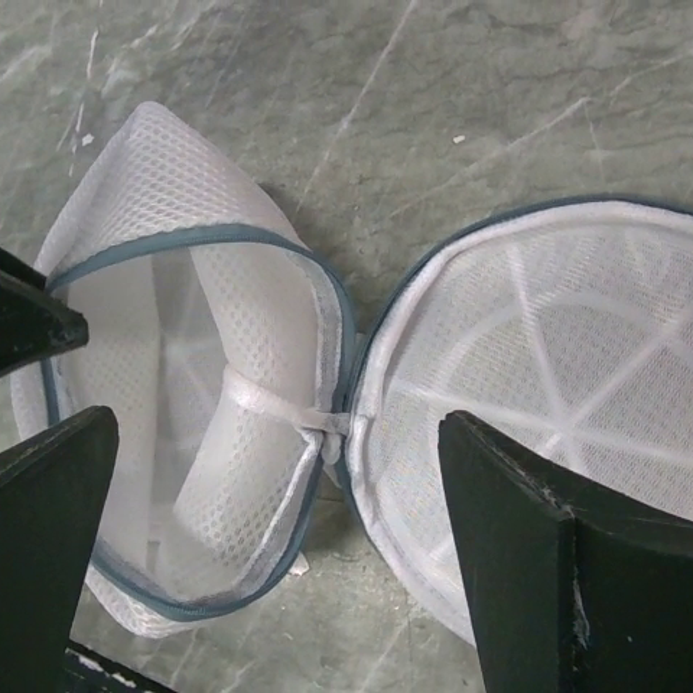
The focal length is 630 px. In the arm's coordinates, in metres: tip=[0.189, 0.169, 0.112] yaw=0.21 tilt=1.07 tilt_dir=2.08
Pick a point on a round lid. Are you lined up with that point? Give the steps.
Round lid: pixel (602, 324)
Where the gripper would land if lowered vertically: (406, 421)
Gap right in the picture ≈ 0.067 m
Gap up in the picture ≈ 0.031 m
Picture right, in the arm's axes = (cos(yaw), sin(yaw)) = (cos(0.21), sin(0.21)) = (0.978, 0.208)
Picture up, in the arm's axes = (-sin(yaw), cos(yaw)) = (-0.208, 0.978)
Move = gap right × picture right + gap up × picture up = 0.067 × (0.978, 0.208) + 0.031 × (-0.208, 0.978) = (0.059, 0.044) m
New position = tip + move = (0.189, 0.169) + (0.059, 0.044) = (0.248, 0.213) m
Distance to move = √(0.059² + 0.044²) = 0.074 m
Lined up (within 0.02 m)? 0.074 ≥ 0.02, so no
